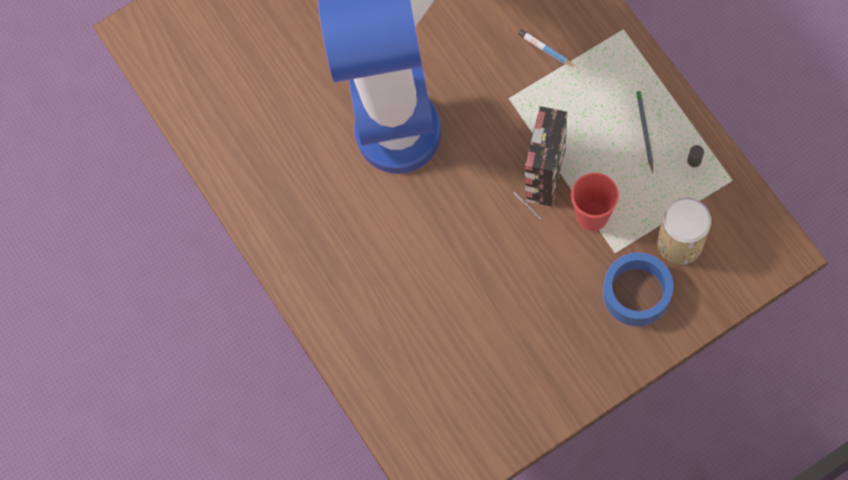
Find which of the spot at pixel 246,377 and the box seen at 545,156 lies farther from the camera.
spot at pixel 246,377

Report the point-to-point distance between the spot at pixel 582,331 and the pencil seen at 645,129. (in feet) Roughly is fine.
1

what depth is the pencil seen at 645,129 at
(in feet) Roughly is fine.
8

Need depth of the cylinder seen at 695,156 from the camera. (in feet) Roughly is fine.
8

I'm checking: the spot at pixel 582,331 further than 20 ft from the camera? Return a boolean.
false

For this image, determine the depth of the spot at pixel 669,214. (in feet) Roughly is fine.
7

